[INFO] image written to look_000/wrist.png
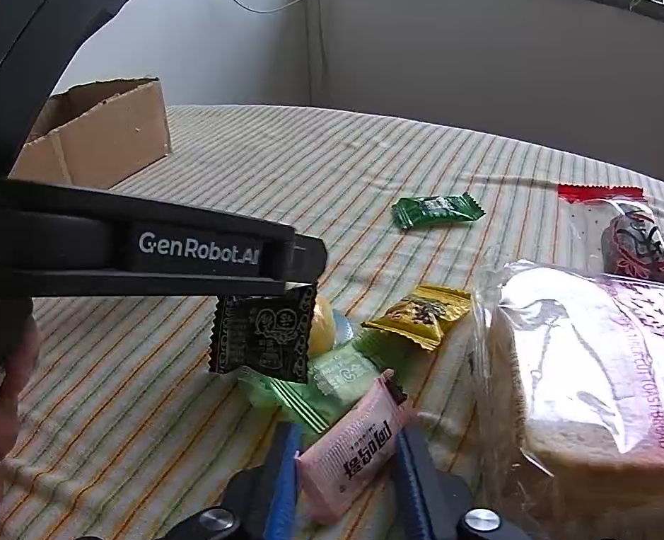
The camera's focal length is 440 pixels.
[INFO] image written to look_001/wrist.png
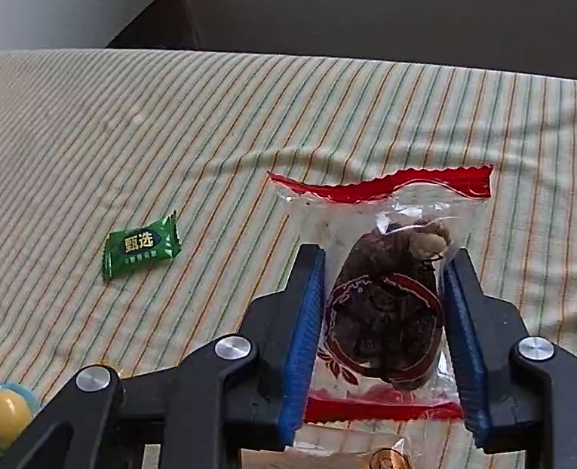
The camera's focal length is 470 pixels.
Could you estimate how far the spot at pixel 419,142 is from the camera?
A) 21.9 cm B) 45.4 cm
A

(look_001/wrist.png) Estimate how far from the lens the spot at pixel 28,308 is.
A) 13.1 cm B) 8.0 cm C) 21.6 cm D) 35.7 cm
C

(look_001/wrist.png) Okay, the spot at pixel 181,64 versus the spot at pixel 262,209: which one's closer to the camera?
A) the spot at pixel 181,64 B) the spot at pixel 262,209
B

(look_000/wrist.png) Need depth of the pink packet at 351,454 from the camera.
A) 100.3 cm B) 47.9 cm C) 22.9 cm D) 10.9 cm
D

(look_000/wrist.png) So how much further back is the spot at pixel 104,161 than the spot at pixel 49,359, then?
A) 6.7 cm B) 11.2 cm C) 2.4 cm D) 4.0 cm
B

